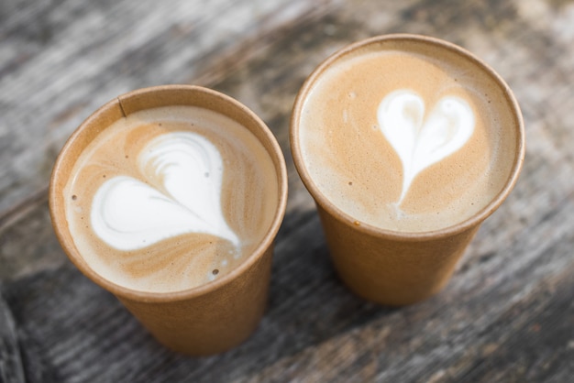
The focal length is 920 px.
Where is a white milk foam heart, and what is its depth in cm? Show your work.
Position in the image: (166, 205)
Endpoints: (94, 231), (221, 165)
Size in the image = sqrt((221 - 94)**2 + (231 - 165)**2) = 143 px
Real size ~ 5.0 cm
Depth = focal length * real size / size in the image = 920 * 5.0 / 143 = 32.2 cm
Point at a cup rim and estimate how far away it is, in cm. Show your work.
Position in the image: (188, 291)
Endpoints: (54, 229), (285, 165)
Size in the image = sqrt((285 - 54)**2 + (229 - 165)**2) = 240 px
Real size ~ 7.8 cm
Depth = focal length * real size / size in the image = 920 * 7.8 / 240 = 29.9 cm
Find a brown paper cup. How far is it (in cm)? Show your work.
Position in the image: (388, 248)
Endpoints: (393, 305), (406, 36)
Size in the image = sqrt((406 - 393)**2 + (305 - 36)**2) = 269 px
Real size ~ 9.7 cm
Depth = focal length * real size / size in the image = 920 * 9.7 / 269 = 33.2 cm
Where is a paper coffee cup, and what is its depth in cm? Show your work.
Position in the image: (385, 164)
Endpoints: (389, 303), (416, 36)
Size in the image = sqrt((416 - 389)**2 + (303 - 36)**2) = 268 px
Real size ~ 9.7 cm
Depth = focal length * real size / size in the image = 920 * 9.7 / 268 = 33.3 cm
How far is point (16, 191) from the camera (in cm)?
38.5
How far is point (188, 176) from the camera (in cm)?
32.8
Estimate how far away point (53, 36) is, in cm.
42.3
